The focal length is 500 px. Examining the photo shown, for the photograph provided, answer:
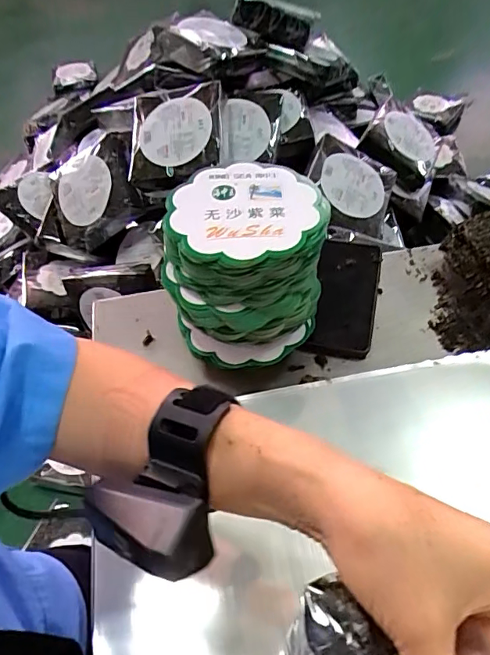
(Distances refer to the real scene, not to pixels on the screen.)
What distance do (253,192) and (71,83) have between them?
1.739 meters

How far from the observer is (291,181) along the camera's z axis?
0.456 m

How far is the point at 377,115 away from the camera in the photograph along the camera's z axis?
3.783 feet

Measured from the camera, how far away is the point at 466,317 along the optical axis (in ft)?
1.832

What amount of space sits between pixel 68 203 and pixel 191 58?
15.13 inches

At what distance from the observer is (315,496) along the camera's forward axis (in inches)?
8.51

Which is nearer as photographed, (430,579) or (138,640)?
(430,579)

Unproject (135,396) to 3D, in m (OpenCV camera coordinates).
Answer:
(-0.061, 0.039, 0.279)

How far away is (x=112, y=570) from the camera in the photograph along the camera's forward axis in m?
0.522

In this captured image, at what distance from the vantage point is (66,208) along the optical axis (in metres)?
1.060

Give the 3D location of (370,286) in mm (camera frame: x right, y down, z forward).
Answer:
(145, -48, 574)

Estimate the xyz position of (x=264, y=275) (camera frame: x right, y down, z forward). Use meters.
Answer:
(0.016, -0.043, 0.414)

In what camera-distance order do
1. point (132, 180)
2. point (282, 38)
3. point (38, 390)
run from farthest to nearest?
point (282, 38)
point (132, 180)
point (38, 390)

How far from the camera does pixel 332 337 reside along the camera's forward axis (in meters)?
0.532

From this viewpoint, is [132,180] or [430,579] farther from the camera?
[132,180]

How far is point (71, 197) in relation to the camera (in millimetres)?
1061

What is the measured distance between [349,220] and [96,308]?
58.7 centimetres

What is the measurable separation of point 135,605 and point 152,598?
19mm

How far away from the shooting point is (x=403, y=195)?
115.4 centimetres

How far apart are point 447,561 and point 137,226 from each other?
38.64 inches

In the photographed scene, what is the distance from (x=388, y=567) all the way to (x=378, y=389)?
307mm

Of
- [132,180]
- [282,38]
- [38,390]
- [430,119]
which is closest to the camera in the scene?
[38,390]

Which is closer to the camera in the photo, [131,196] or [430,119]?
[131,196]
